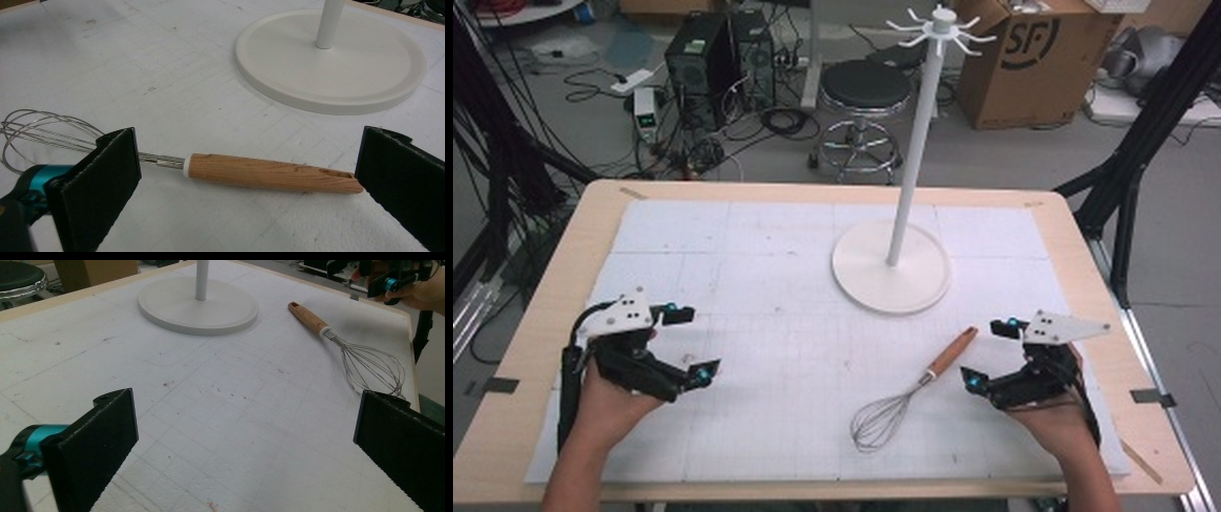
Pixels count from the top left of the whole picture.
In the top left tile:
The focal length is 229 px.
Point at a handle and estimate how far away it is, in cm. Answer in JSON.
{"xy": [273, 175], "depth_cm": 15.1}
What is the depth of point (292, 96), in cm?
21.4
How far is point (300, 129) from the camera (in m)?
0.201
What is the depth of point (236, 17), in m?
0.362
